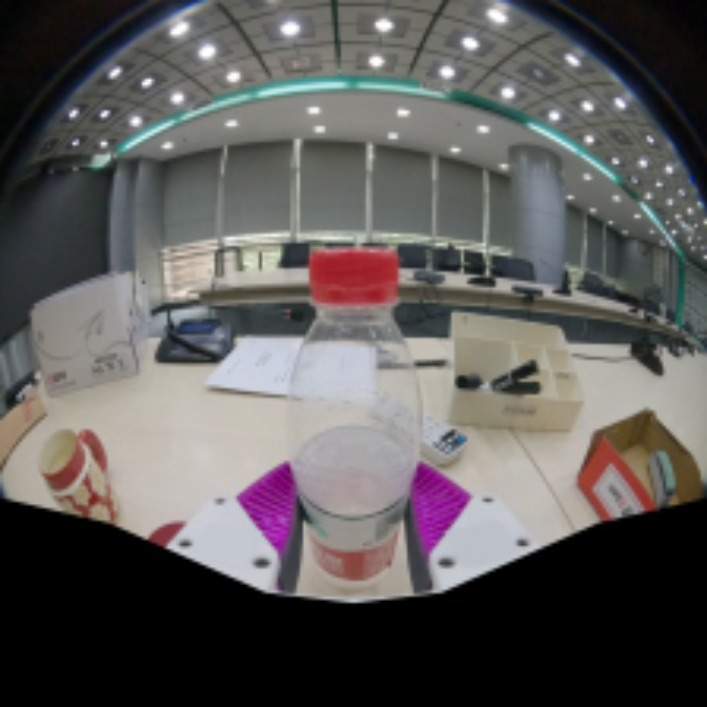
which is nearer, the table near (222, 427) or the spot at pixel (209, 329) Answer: the table near (222, 427)
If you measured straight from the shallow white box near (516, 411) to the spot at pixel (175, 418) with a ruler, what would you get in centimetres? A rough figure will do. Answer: roughly 49 centimetres
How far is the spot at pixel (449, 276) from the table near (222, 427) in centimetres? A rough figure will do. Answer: roughly 215 centimetres
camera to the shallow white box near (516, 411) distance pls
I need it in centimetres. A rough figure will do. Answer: roughly 33 centimetres
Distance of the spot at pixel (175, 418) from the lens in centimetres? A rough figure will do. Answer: roughly 34 centimetres
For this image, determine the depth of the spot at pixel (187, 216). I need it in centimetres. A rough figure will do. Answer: roughly 390 centimetres
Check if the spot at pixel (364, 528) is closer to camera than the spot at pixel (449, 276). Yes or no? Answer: yes
